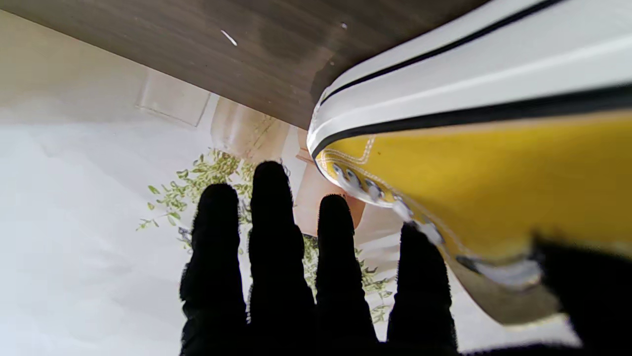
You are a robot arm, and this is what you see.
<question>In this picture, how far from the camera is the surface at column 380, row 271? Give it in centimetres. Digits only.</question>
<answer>34.2</answer>
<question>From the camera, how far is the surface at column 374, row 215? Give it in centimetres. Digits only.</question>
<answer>33.3</answer>
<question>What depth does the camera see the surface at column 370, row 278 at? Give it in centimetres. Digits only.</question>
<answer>34.1</answer>
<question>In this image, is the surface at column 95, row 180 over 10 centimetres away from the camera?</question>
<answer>yes</answer>
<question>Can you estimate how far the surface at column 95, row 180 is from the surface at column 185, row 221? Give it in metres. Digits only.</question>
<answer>0.085</answer>
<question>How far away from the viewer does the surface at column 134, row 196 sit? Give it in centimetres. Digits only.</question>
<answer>25.2</answer>
